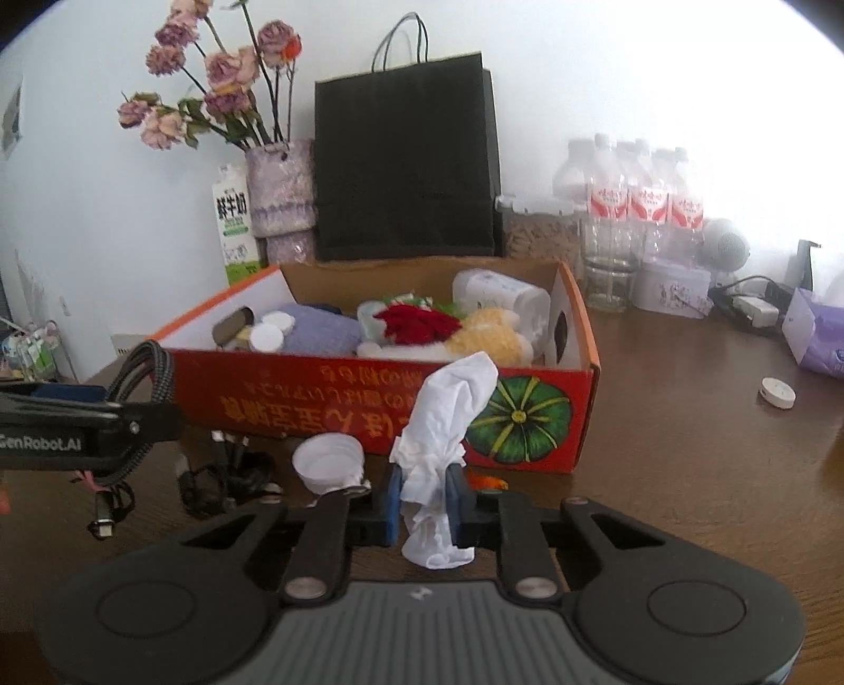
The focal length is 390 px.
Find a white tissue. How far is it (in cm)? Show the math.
Location: (455, 393)
Edge pixels: (424, 566), (450, 363)
Size in the image = √((450 - 424)² + (566 - 363)²) = 205 px
Physical size ≈ 8.1 cm
Depth = focal length × physical size / size in the image = 390 × 8.1 / 205 = 15.4 cm
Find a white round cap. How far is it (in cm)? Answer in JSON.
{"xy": [265, 336], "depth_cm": 31.1}
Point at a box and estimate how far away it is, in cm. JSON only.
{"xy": [531, 427], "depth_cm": 20.2}
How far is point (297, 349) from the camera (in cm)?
33.1
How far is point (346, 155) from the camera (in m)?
0.48
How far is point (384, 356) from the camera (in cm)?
25.8
